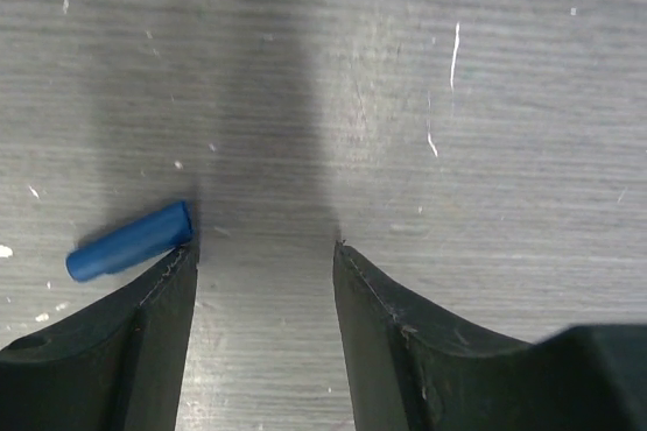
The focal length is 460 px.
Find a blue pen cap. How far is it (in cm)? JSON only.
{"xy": [163, 230], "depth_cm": 13.9}
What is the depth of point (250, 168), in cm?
13.9
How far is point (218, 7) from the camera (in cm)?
11.9
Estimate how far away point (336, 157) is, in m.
0.140
